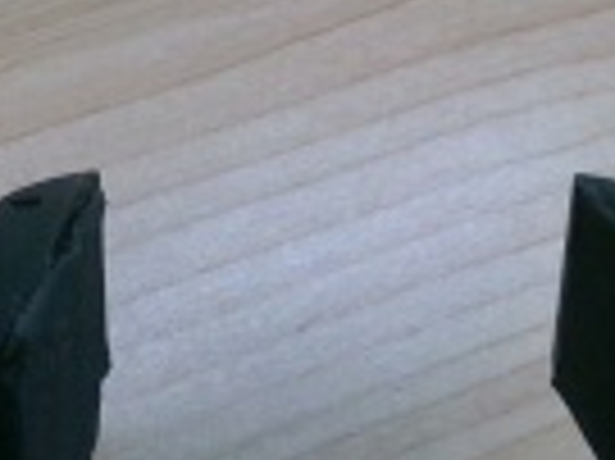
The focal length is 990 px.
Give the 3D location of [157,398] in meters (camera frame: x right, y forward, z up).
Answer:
(-0.019, 0.122, -0.021)

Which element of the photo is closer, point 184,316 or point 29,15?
point 184,316

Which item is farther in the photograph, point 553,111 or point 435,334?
point 553,111

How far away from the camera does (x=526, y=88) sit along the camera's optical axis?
0.165 meters

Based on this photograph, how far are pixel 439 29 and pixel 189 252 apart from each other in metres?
0.063

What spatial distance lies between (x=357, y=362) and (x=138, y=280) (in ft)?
0.101

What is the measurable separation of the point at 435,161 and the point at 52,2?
6.5 centimetres

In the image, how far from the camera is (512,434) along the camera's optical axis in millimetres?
131

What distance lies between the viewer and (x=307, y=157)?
14.8 centimetres

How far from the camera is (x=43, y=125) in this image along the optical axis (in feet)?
0.460

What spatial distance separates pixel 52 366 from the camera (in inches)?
3.08

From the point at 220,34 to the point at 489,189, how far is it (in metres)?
0.049

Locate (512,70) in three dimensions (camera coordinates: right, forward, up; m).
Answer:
(0.034, 0.167, 0.027)

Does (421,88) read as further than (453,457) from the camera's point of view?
Yes

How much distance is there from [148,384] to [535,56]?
8.9cm

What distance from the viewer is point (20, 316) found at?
7.2cm

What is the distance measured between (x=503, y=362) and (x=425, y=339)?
1.1 centimetres

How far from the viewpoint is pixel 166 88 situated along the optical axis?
5.86 inches

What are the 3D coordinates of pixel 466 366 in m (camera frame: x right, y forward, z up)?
(0.021, 0.135, -0.018)

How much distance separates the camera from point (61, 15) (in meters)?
0.152

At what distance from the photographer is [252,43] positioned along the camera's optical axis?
0.517 ft
